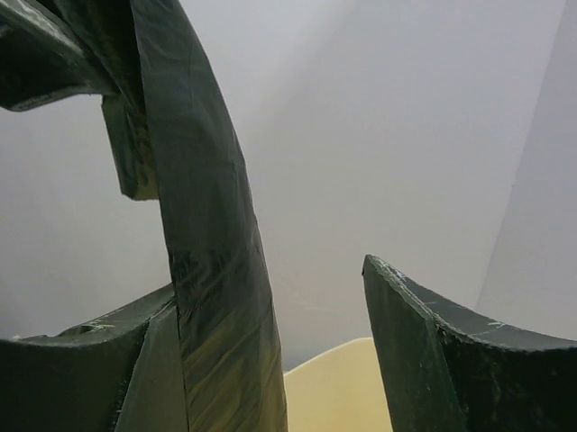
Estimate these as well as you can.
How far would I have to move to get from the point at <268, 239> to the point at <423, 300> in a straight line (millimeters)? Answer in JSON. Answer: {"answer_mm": 558}
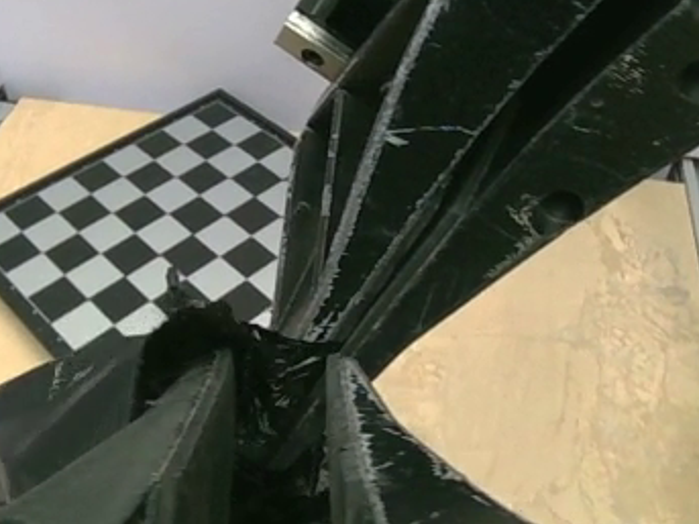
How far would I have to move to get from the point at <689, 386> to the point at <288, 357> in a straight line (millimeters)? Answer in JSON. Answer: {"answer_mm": 559}
